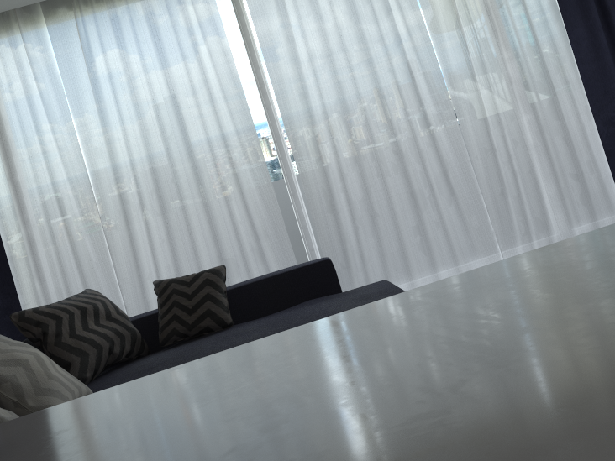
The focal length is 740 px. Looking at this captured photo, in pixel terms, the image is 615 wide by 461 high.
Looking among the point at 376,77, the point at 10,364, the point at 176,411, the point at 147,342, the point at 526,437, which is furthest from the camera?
the point at 376,77

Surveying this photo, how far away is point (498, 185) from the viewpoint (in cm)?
486

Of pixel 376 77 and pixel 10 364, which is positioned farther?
pixel 376 77

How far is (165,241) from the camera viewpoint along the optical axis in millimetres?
4840

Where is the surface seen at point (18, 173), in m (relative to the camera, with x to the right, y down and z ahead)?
(-1.83, -0.37, 4.76)

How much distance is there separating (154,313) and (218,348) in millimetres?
837

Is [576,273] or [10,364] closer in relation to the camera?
[576,273]

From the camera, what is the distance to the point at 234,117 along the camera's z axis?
4.82 m

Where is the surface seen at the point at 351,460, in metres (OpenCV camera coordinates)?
(0.02, 0.09, 0.32)

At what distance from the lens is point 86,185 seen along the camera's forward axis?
15.7 feet

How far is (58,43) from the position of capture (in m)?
4.75

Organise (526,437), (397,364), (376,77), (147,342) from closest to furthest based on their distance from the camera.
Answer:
1. (526,437)
2. (397,364)
3. (147,342)
4. (376,77)

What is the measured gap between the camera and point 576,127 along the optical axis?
16.1 feet

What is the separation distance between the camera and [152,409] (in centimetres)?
53

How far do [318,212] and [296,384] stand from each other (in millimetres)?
4375

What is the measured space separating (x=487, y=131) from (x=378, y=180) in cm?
79

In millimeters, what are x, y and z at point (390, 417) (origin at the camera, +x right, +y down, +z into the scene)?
(38, 85, 355)

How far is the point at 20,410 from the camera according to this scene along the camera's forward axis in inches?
110

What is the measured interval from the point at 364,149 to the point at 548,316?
14.6 feet

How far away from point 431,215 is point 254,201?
3.81 feet

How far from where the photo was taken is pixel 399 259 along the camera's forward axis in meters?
4.86

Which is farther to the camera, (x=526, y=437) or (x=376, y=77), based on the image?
(x=376, y=77)

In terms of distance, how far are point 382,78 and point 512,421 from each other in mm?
4698
